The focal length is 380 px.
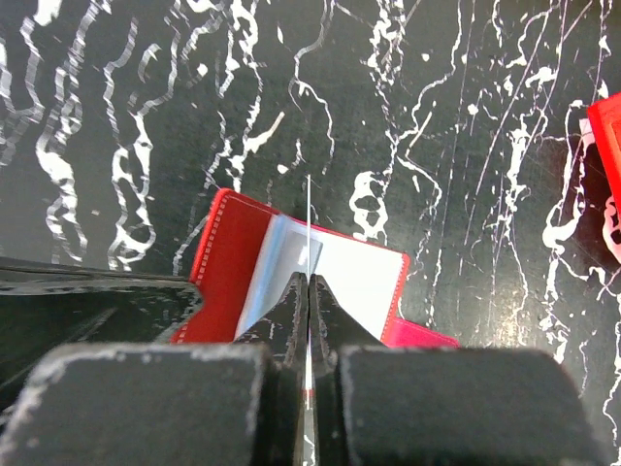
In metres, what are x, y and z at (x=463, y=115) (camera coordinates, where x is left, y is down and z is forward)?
(-0.102, -0.083, 0.259)

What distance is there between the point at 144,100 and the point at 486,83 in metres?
0.238

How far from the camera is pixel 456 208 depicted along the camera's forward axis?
0.255m

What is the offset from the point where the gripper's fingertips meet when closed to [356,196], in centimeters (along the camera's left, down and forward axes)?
(-3.0, -4.7, 10.7)

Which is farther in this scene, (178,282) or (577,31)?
(577,31)

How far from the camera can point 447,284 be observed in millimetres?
252

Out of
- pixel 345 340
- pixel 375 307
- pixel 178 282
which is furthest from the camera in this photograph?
pixel 375 307

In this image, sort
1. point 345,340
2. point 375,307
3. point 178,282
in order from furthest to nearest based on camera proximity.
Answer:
point 375,307 → point 178,282 → point 345,340

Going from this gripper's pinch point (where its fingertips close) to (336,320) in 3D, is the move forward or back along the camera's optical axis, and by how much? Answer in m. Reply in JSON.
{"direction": "back", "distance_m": 0.052}

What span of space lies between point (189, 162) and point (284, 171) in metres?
0.066

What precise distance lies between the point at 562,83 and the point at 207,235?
0.259m

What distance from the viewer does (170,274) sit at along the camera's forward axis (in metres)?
0.255

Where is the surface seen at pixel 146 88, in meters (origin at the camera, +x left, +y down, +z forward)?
(0.118, -0.104, 0.264)

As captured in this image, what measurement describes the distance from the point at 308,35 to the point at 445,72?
9.9cm

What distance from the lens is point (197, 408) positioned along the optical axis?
1.23 inches

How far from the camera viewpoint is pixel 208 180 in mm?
259

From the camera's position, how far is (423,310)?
25.1 cm

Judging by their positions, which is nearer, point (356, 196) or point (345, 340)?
point (345, 340)

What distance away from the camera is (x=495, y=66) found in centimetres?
26.0

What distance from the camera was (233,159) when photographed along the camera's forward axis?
259 mm

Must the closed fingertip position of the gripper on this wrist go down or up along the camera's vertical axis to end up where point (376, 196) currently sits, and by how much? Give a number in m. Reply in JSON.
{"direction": "up", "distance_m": 0.047}

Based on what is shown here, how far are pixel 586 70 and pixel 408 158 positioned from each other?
0.456ft

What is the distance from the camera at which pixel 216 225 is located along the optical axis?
0.168 m

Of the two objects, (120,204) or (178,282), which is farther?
(120,204)

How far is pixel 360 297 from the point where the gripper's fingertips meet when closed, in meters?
0.108

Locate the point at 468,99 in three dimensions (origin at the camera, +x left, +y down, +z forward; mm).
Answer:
(-106, -94, 259)

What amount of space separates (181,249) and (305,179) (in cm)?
9.6
